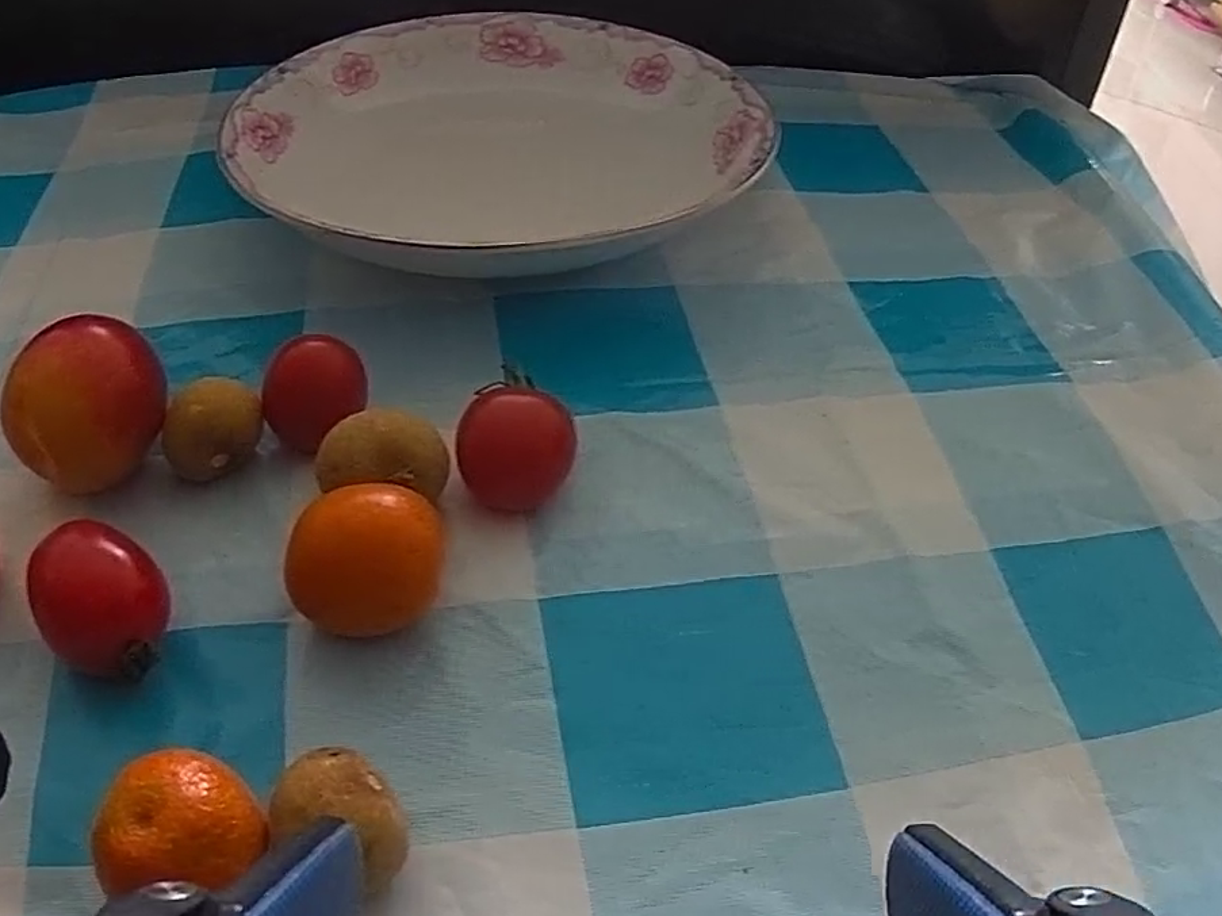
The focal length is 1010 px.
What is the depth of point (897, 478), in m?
0.254
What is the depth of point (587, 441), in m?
0.255
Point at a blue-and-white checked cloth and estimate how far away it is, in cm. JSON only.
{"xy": [938, 509], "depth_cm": 24.8}
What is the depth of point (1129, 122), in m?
1.201
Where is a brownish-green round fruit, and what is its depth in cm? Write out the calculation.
Position in the image: (397, 448)
Edge pixels: (320, 446), (449, 459)
Size in pixels = sqrt((449 - 320)**2 + (459 - 446)**2) = 130 px
Actual size ~ 3.0 cm
Depth = focal length * actual size / size in pixels = 1010 * 3.0 / 130 = 23.3 cm
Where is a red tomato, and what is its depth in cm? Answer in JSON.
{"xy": [96, 594], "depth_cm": 18.7}
